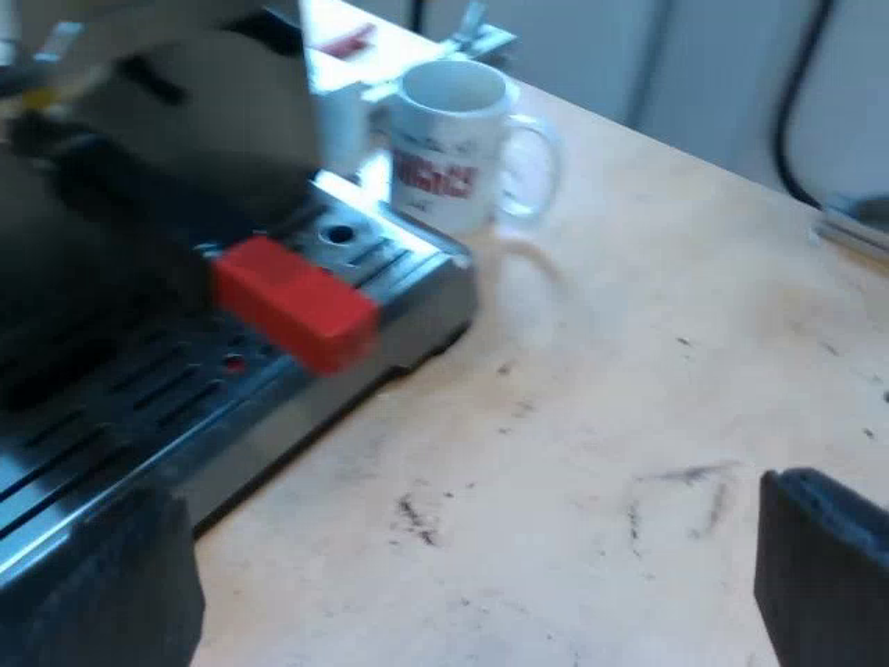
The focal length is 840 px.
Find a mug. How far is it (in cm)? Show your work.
Position in the image: (454, 124)
Endpoints: (475, 63), (475, 229)
Apparent span = 229 - 63 = 166 px
True span: about 11.4 cm
Distance from the camera = focal length * true span / apparent span = 840 * 11.4 / 166 = 57.7 cm
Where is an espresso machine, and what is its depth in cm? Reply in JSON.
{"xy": [209, 295], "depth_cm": 24.6}
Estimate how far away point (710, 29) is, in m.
1.325
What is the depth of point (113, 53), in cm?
25.4
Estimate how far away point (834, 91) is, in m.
1.267
